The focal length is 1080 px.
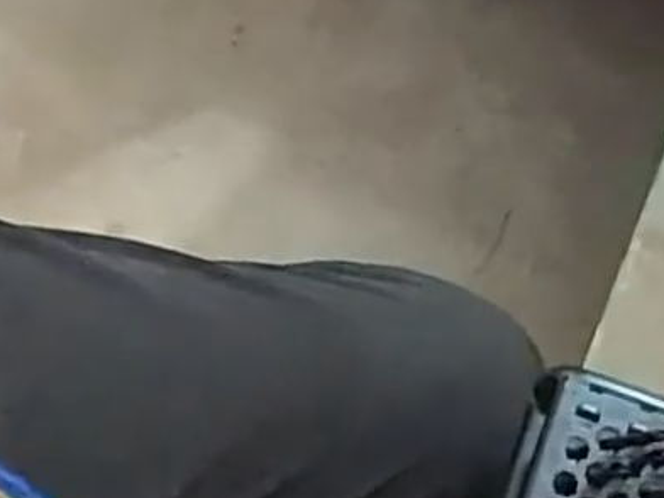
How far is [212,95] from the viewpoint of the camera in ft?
3.570

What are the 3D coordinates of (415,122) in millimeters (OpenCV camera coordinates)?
(83, -124, 1075)

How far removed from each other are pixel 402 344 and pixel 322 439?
0.048 metres

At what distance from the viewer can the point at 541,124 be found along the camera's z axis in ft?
3.464

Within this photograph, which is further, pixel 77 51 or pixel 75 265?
pixel 77 51

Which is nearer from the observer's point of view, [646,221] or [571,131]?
[646,221]

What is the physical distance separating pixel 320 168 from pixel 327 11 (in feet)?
0.514

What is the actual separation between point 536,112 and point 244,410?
0.718 m

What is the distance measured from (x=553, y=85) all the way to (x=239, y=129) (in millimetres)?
309

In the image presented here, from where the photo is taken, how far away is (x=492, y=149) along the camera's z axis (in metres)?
1.067

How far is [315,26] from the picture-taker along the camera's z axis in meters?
1.093

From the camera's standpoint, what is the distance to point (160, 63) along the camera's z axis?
1091 mm

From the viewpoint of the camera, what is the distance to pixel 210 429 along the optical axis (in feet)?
1.330

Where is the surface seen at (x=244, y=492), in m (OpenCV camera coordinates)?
(-0.032, 0.091, 0.406)

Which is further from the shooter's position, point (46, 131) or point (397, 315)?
point (46, 131)

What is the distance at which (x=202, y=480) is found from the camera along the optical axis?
404 millimetres

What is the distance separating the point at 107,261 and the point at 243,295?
0.055 m

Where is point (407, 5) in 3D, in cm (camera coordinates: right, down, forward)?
(7.5, -23.8, 107.6)

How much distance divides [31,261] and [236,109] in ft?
2.197

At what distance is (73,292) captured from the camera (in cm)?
41.8

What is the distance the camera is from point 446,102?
42.31 inches
